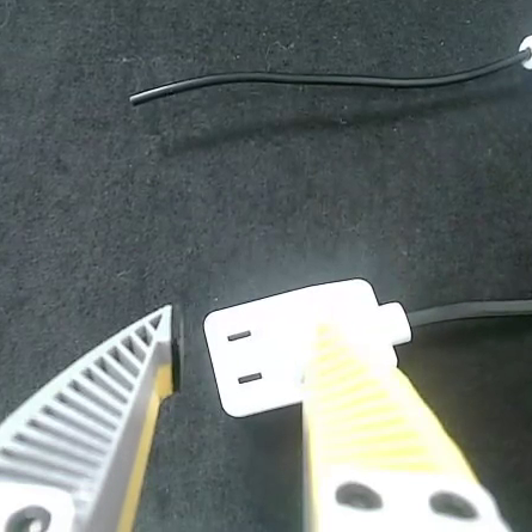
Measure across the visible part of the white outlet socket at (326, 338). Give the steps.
Actual span ≈ 4.9 cm
Edge pixels: (213, 368), (407, 317)
Apparent span = √((407 − 213)² + (368 − 317)²) = 201 px
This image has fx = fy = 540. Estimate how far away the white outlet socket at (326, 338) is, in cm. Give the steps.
Depth = focal length × actual span / apparent span = 540 × 4.9 / 201 = 13.2 cm
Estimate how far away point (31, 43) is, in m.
0.208
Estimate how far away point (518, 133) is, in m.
0.179
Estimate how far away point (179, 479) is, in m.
0.156
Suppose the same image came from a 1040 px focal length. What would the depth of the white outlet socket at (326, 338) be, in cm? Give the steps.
Depth = focal length × actual span / apparent span = 1040 × 4.9 / 201 = 25.4 cm
